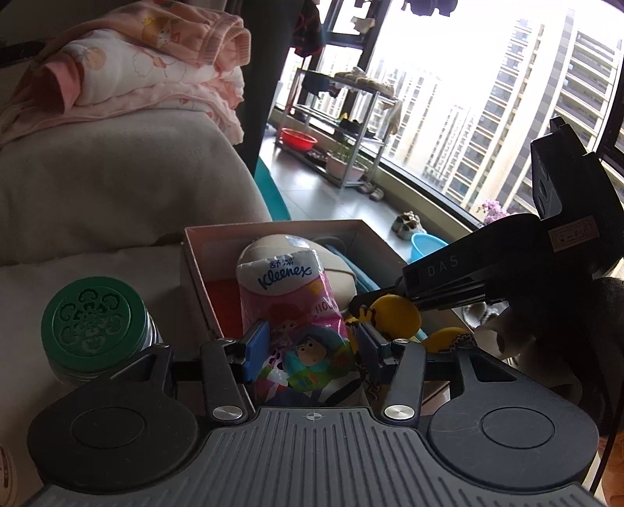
Operator: Compute the depth of the spot at <234, 86> in camera coordinates.
Robot: About 45.1 cm.
Operator: the spot at <538, 118> or the spot at <118, 383> nearer to camera
Robot: The spot at <118, 383>, I think.
Operator: Find the depth of the spot at <151, 113>.
Robot: It's about 23.5 cm away.
Operator: The spot at <206, 354> and the spot at <128, 160>: which of them is farther from the lens?
Robot: My answer is the spot at <128, 160>.
